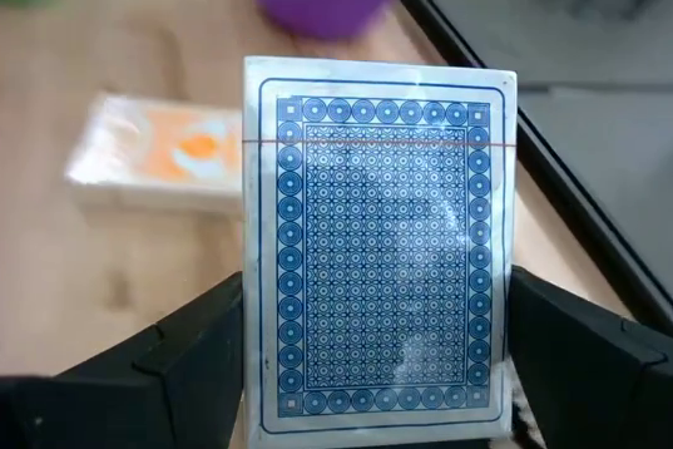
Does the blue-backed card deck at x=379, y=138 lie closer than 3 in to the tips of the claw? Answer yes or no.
yes
